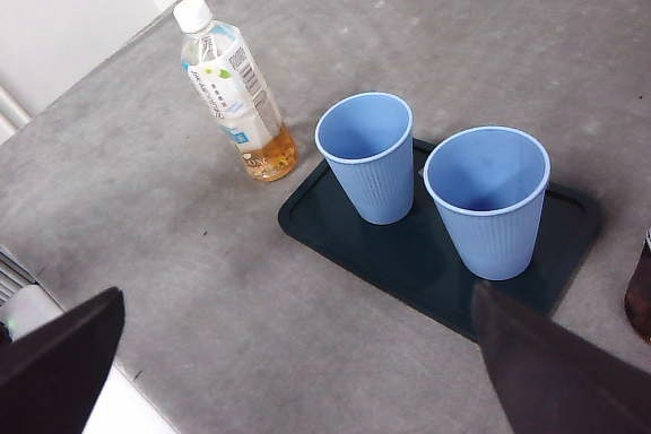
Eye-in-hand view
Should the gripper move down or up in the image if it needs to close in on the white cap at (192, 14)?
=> up
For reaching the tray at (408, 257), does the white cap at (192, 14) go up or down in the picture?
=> down
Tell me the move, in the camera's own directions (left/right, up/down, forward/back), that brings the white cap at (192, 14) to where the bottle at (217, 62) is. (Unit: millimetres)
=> right 19 mm, down 39 mm, forward 17 mm
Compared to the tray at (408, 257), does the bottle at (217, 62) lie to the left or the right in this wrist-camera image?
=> left
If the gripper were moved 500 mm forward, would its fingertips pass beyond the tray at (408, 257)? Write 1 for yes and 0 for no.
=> 1
